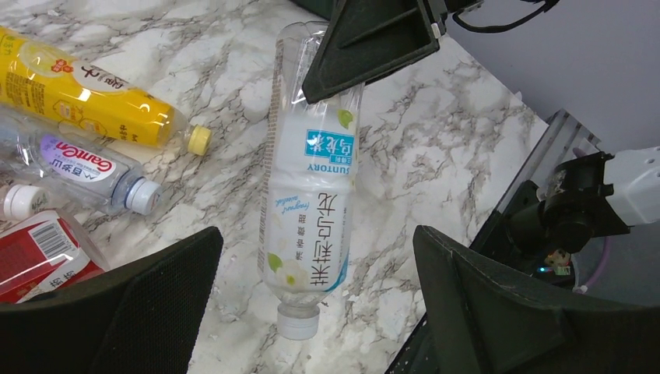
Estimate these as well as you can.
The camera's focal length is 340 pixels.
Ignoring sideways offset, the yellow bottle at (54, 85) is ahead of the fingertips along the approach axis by one hundred eighty-seven millimetres.
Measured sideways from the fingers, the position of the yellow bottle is two hundred forty-three millimetres left.
